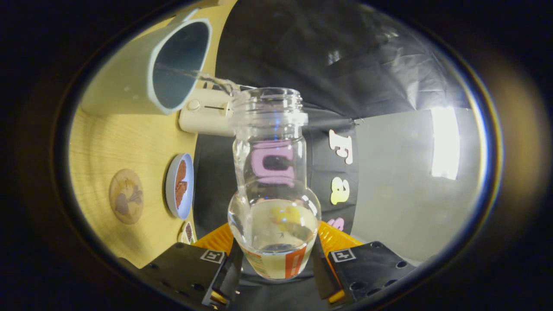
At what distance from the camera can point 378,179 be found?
1377mm

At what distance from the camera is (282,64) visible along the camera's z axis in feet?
2.180

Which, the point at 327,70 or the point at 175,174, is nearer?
the point at 175,174

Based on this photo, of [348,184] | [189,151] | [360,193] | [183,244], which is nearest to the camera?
[183,244]

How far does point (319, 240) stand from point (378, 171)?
5.650ft

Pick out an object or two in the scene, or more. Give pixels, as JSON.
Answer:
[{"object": "round coaster", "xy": [125, 196]}, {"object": "clear bottle", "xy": [273, 185]}, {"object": "cup", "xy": [149, 69]}, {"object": "wooden desk", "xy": [103, 142]}]

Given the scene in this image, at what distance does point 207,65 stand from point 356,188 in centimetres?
159.8

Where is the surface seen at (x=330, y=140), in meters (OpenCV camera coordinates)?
(0.459, -0.211, 1.216)

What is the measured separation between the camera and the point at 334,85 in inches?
34.01

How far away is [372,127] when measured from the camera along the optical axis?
4.759 feet

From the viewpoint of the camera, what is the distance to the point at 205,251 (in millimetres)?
65

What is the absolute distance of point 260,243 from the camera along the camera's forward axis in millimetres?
75

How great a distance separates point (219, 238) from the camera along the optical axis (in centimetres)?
9.2

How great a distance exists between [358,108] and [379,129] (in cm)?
51.4

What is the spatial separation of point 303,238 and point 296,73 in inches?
38.81

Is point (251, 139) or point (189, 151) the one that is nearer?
point (251, 139)

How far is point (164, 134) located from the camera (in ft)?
0.745

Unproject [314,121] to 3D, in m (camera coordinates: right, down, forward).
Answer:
(0.300, -0.390, 1.158)
